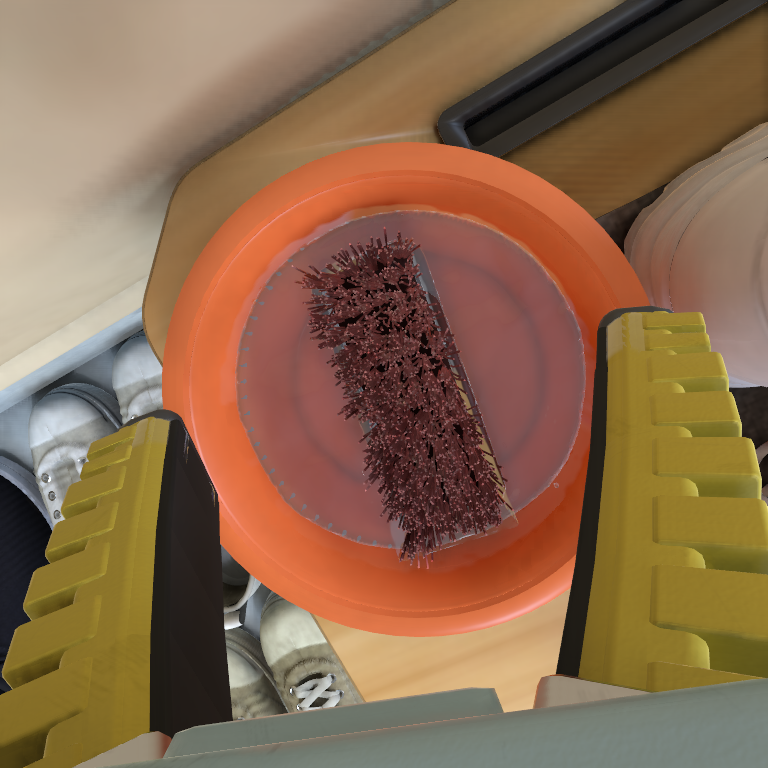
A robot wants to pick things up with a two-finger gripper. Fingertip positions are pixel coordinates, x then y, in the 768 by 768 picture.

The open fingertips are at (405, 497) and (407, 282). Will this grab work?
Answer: No

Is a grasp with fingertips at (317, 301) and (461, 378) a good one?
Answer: No

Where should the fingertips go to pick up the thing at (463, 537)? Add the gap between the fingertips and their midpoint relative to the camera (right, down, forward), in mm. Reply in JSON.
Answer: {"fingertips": [[319, 428], [499, 364]], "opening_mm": 70, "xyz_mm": [9, 5, 225]}

